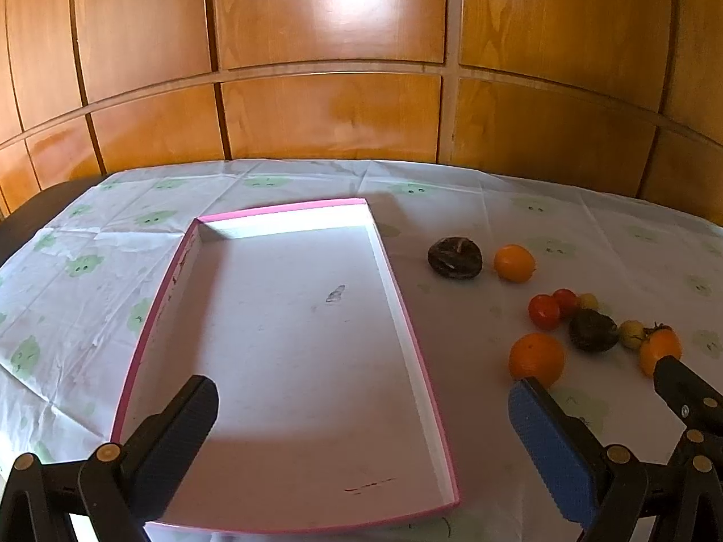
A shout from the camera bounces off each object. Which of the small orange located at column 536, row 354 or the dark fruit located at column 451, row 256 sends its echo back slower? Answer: The dark fruit.
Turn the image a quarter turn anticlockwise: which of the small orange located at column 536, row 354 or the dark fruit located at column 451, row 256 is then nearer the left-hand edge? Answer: The dark fruit.
